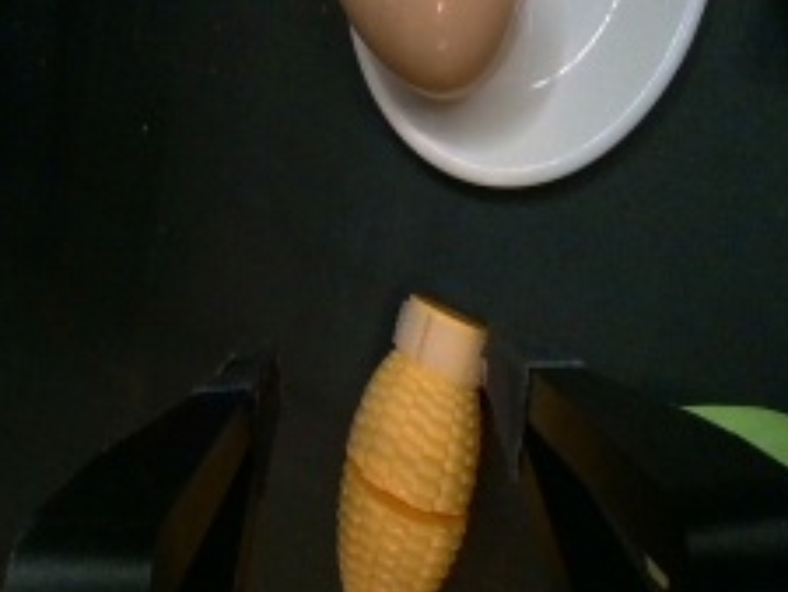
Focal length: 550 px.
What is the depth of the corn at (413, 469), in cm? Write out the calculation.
True size ≈ 3.9 cm
Endpoints: (349, 459), (473, 480)
Size in the image = √((473 - 349)² + (480 - 459)²) = 126 px
Distance = focal length × true size / size in the image = 550 × 3.9 / 126 = 17.0 cm
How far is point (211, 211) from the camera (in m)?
0.20
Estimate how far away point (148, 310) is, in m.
0.22
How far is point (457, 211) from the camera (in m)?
0.17
